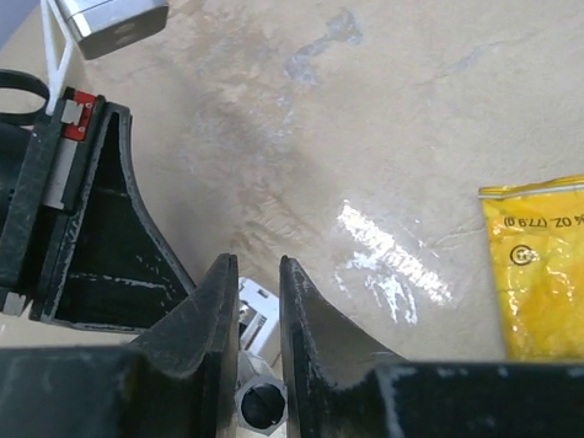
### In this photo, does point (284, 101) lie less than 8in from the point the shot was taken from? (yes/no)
No

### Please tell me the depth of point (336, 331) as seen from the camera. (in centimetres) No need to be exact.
It's roughly 9cm from the lens.

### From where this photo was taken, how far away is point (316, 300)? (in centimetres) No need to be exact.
Somewhere near 11cm.

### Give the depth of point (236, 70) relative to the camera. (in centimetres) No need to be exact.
Somewhere near 33cm.

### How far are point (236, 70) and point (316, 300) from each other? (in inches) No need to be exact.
About 10in.

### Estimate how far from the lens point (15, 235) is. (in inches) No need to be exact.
Looks like 7in.

